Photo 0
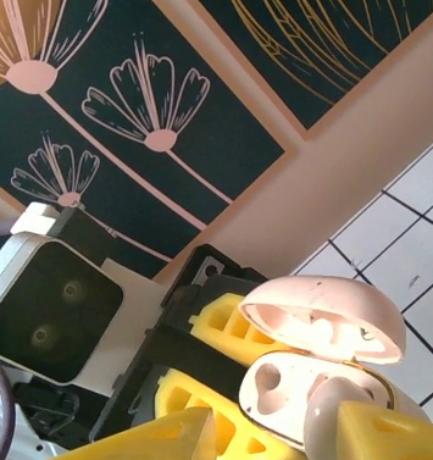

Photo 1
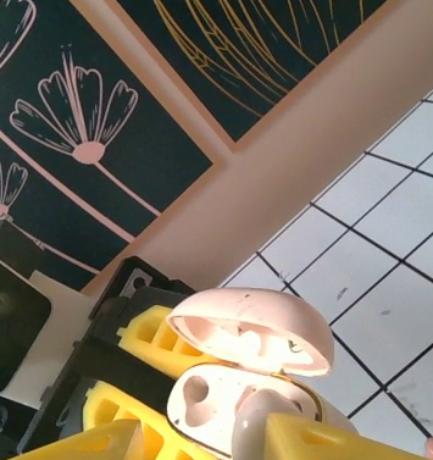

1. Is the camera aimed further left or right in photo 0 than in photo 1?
left
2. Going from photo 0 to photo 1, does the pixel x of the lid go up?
no
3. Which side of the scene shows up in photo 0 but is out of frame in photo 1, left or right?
left
